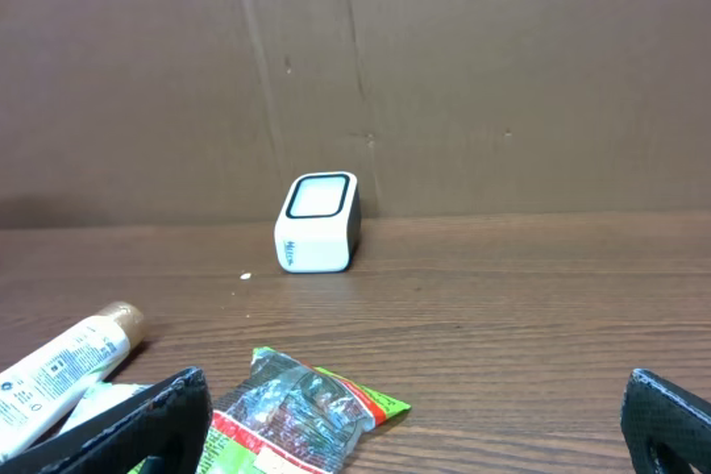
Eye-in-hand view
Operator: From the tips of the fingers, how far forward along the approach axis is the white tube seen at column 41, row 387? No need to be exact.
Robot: Roughly 7 in
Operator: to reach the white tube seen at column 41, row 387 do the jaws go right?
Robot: No
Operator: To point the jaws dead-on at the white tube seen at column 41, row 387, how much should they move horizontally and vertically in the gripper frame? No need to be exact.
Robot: Left 11 in / down 7 in
